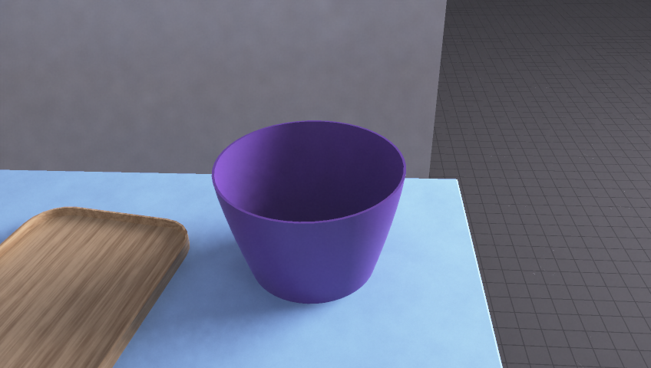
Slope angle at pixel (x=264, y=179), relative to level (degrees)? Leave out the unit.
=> 77
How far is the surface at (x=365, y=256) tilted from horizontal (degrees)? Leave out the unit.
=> 77
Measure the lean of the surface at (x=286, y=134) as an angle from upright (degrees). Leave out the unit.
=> 7
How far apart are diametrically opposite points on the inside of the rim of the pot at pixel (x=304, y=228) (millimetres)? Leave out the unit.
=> 184
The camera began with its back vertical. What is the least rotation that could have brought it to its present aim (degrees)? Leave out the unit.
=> 34
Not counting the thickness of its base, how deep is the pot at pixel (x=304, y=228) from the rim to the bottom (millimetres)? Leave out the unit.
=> 119
